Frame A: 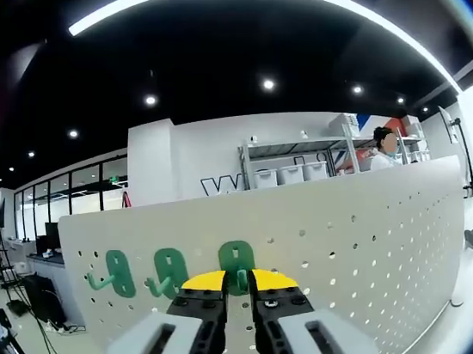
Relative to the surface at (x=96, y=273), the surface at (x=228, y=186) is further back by 2.46 metres.
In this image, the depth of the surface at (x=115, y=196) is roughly 2.89 metres.
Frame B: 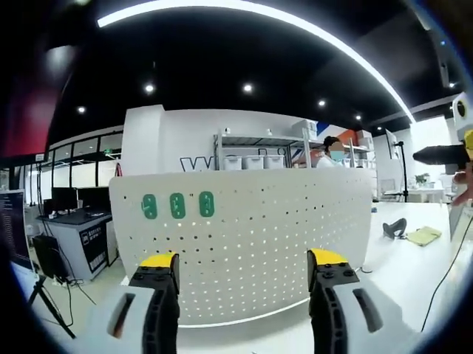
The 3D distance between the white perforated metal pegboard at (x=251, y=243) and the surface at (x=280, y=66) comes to 2.77 metres.
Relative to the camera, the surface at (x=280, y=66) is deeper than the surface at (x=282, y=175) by 1.75 metres.
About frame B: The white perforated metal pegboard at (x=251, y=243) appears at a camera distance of 0.28 metres.
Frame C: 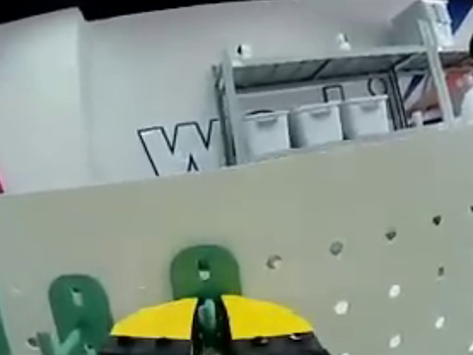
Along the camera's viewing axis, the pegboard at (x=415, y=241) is 0.14 metres out.
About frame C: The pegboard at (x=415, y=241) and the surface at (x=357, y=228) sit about 0.03 metres from each other.
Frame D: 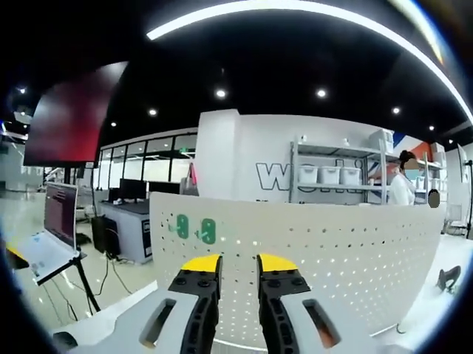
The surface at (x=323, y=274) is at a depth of 0.19 metres.
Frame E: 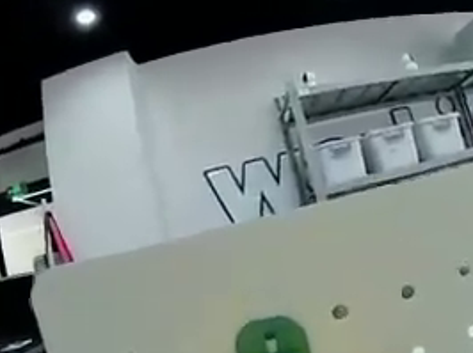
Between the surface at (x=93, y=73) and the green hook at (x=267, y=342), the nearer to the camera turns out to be the green hook at (x=267, y=342).
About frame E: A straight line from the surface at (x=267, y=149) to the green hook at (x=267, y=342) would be 2.52 metres long.
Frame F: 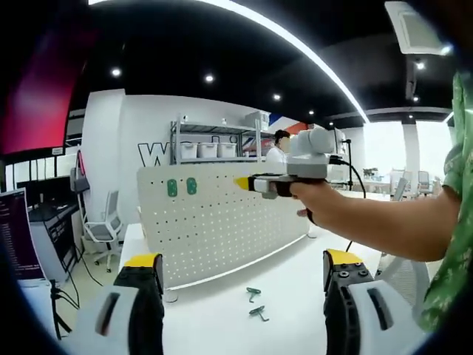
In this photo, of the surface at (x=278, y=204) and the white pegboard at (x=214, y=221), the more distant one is the surface at (x=278, y=204).
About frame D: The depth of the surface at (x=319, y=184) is 1.87 metres.
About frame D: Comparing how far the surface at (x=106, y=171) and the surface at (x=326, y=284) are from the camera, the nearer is the surface at (x=326, y=284).
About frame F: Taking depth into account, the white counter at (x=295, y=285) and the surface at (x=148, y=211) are 0.47 metres apart.
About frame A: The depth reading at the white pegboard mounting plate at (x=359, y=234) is 0.13 metres.
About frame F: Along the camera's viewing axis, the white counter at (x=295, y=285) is 0.38 metres out.
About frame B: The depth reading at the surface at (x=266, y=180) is 0.29 metres.
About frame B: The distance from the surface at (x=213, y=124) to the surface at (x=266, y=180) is 2.69 metres.
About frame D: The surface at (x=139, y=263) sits 1.64 metres from the camera.
